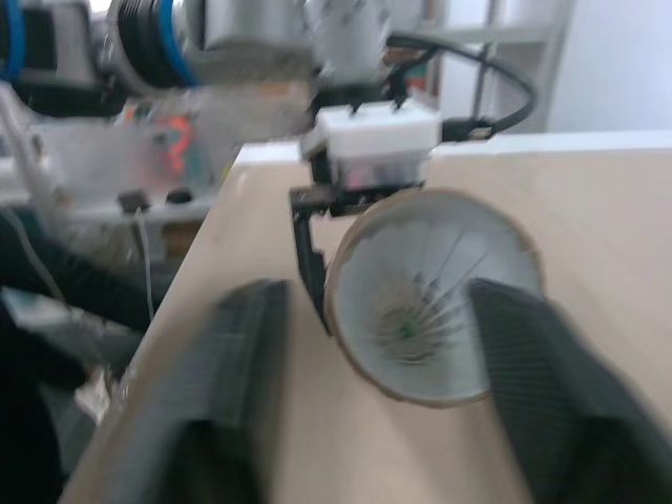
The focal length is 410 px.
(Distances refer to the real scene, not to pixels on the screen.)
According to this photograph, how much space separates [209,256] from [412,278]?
0.263 metres

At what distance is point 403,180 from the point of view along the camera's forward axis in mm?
199

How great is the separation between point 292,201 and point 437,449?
0.507ft

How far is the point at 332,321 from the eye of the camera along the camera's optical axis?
14.1 cm

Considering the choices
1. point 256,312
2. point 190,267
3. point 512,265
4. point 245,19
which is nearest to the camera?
point 256,312

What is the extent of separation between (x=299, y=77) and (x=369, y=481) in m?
0.231

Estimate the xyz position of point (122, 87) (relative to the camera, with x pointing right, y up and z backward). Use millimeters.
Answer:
(-146, 112, -276)

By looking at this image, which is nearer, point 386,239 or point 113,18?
point 386,239

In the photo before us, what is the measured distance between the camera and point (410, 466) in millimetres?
197

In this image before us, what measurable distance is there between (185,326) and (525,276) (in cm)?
24.1

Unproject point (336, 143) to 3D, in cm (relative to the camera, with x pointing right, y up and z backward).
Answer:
(-0.1, 4.8, -18.1)

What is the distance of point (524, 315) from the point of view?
0.078 meters

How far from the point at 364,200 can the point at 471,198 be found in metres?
0.073

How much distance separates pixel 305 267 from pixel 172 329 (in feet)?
0.397

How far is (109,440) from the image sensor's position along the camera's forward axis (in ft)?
0.721

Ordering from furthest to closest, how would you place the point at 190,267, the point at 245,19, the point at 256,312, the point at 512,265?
the point at 190,267
the point at 245,19
the point at 512,265
the point at 256,312

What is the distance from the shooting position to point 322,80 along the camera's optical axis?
9.53 inches

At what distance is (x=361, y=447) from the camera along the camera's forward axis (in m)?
0.207

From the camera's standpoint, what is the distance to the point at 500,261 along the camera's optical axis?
154mm

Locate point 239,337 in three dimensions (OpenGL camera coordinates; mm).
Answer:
(-17, -14, -69)

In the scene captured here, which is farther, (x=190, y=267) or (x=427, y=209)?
(x=190, y=267)

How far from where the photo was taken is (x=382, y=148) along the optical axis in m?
0.184

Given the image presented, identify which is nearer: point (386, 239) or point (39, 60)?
point (386, 239)
